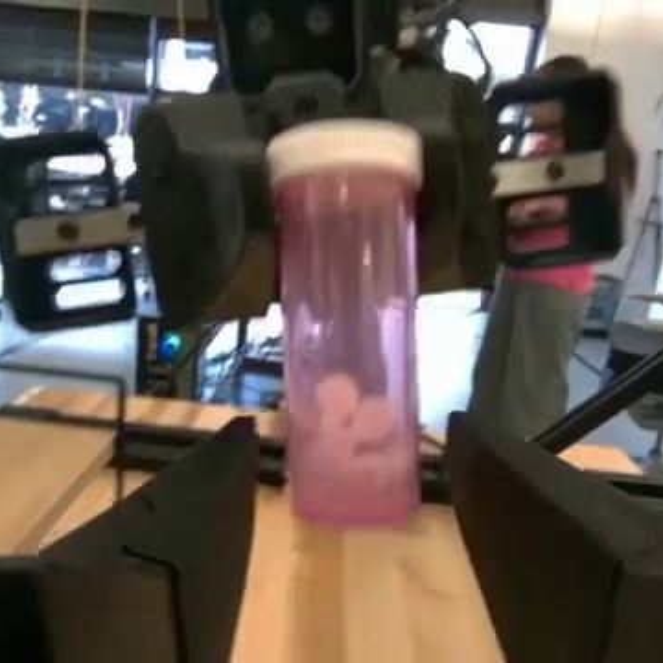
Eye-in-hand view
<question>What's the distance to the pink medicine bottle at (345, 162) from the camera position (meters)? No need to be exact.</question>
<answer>0.10 m.</answer>
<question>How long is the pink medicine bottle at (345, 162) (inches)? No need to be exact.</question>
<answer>3 in.</answer>
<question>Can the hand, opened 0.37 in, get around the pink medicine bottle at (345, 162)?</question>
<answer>Nope.</answer>
